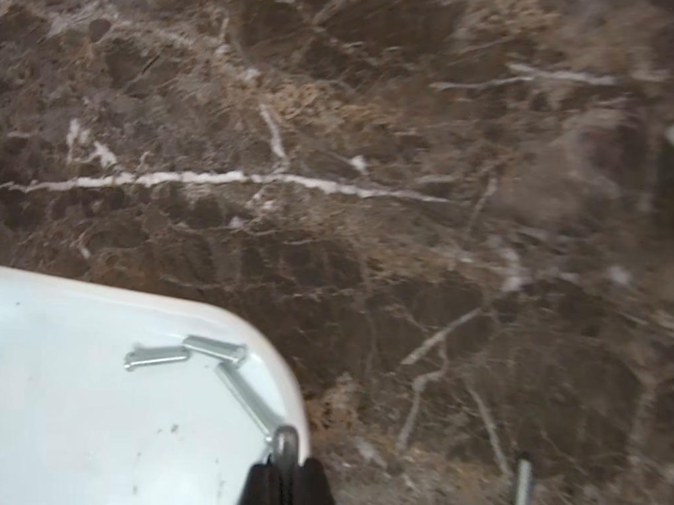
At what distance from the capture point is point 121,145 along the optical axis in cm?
25.4

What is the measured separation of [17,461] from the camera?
22.7 centimetres

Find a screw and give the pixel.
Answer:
(286,445)

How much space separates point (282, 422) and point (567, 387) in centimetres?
12.6

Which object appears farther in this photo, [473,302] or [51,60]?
[51,60]

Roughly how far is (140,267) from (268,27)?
0.150 m

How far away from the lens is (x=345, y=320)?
0.225m

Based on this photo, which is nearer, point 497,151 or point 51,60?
point 497,151

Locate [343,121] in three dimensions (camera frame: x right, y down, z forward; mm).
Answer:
(2, -66, 243)

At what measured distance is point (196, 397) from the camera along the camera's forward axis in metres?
0.223

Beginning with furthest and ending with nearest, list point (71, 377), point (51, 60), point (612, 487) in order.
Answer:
point (51, 60)
point (71, 377)
point (612, 487)

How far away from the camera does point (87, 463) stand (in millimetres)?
223

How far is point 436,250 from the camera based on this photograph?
0.227 meters

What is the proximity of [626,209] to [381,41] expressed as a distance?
0.140m

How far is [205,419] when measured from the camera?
22.1 cm

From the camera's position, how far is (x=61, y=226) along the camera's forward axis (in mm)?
249

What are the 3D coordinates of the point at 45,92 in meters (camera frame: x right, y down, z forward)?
(-0.191, -0.098, 0.267)

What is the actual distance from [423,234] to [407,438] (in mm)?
89
